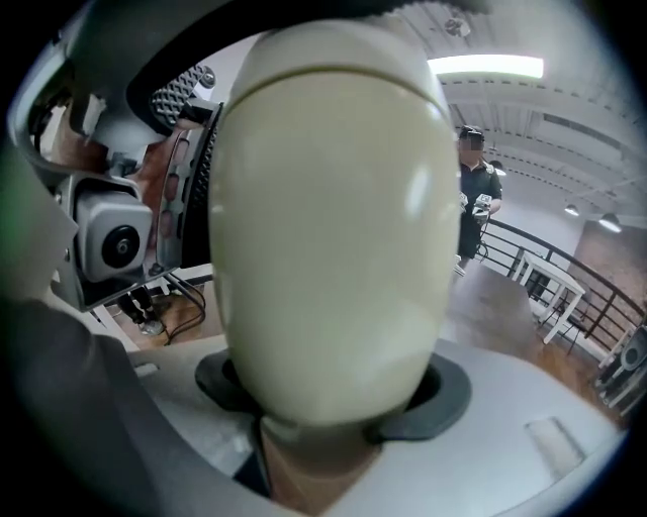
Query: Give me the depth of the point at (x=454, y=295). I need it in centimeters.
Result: I'd estimate 44 centimeters.
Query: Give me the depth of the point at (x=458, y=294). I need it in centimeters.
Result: I'd estimate 44 centimeters.
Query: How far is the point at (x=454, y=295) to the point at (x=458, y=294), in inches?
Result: 1 inch
